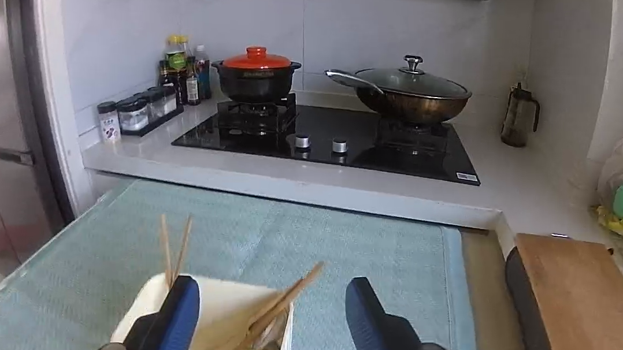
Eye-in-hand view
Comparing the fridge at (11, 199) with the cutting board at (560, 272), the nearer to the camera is the cutting board.
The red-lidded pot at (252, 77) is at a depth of 0.90 meters.
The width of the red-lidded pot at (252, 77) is 0.20 meters.
